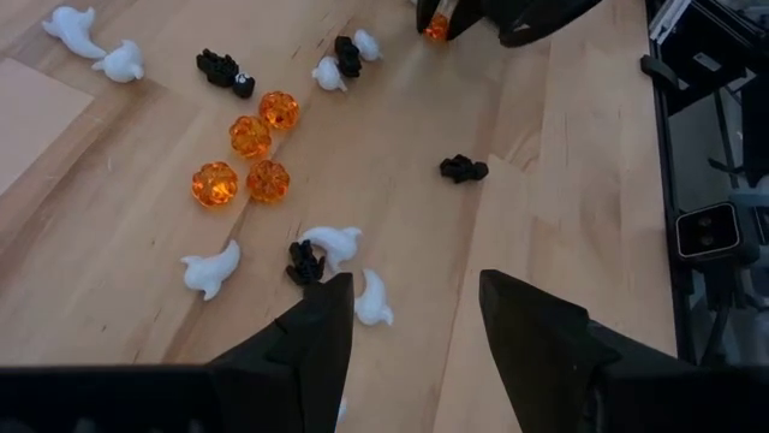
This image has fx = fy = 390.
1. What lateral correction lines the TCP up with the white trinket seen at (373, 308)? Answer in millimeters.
Around 18 millimeters to the left.
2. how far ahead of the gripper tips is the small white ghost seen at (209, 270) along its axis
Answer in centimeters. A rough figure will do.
7 centimeters in the pointing direction.
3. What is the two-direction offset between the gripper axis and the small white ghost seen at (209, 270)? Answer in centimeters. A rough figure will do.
The alignment correction needed for the small white ghost seen at (209, 270) in the gripper frame is 10 centimeters to the left and 3 centimeters down.
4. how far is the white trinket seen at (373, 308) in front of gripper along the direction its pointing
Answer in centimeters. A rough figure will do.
8 centimeters from the fingertips.
